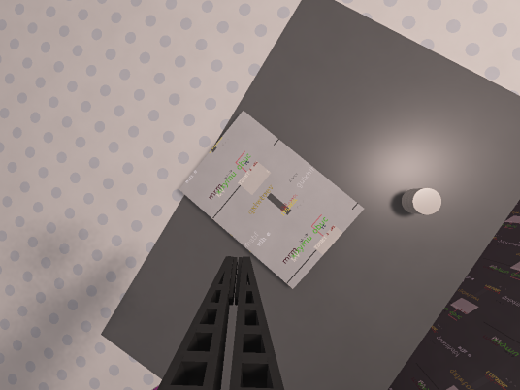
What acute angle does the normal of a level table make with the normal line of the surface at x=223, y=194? approx. 0°
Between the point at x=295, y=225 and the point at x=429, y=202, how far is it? approx. 7 inches
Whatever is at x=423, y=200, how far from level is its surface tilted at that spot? approx. 0°
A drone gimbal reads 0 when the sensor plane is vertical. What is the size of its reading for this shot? approx. 86°
